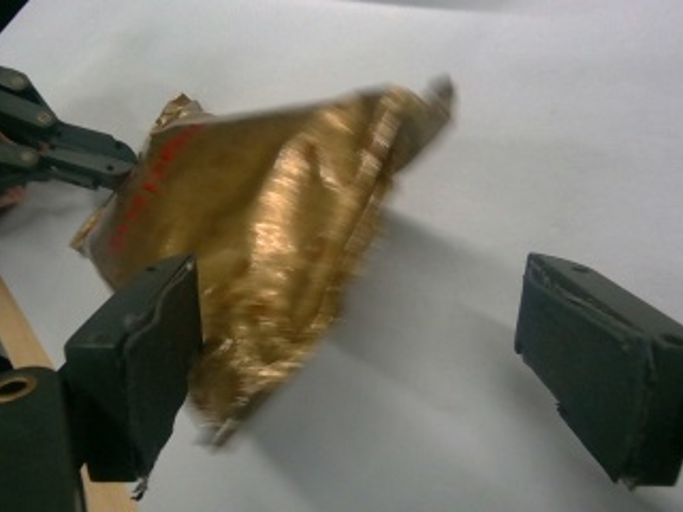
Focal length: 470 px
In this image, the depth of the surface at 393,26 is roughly 199 millimeters.
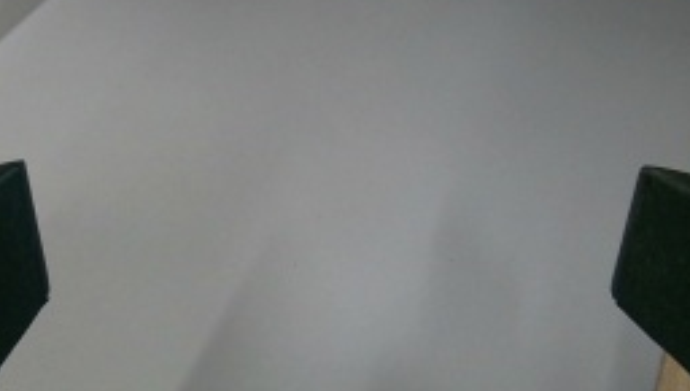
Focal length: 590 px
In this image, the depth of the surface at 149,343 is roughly 135 millimeters.
